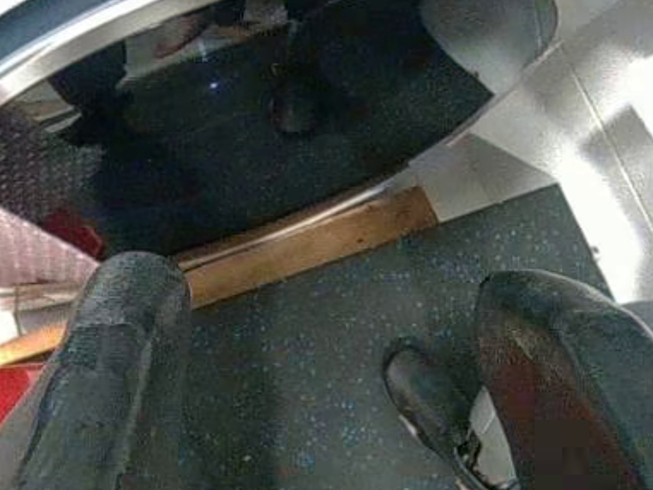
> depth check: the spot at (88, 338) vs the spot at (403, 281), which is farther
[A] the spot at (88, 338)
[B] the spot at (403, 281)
[B] the spot at (403, 281)
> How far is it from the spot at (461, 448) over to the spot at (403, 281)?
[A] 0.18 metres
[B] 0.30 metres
[A] 0.18 metres
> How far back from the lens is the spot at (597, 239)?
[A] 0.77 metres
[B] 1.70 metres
[A] 0.77 metres
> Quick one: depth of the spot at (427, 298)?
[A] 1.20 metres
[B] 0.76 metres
[B] 0.76 metres
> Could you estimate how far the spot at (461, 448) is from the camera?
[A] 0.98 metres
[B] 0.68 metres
[B] 0.68 metres
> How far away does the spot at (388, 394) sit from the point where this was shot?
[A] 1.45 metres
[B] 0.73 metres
[B] 0.73 metres
